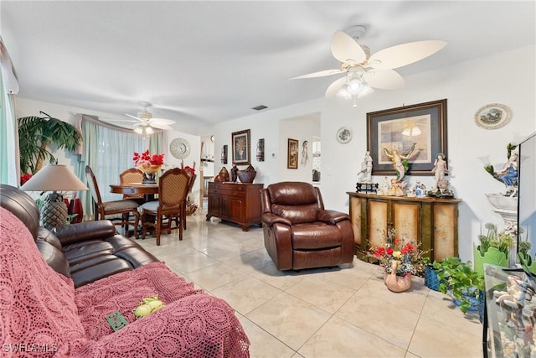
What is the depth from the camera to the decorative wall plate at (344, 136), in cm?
337.1
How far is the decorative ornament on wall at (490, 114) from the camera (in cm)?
229.7
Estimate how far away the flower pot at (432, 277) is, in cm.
208.7
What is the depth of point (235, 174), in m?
4.863
